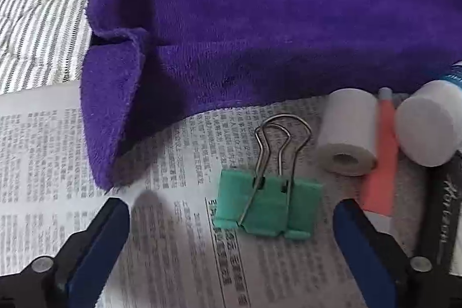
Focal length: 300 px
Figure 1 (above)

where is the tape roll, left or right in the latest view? right
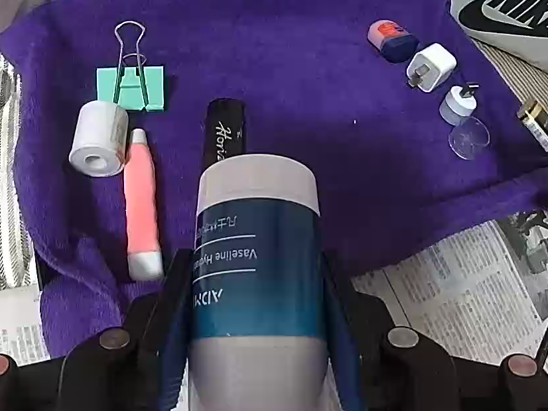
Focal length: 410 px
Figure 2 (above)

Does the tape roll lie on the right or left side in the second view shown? left
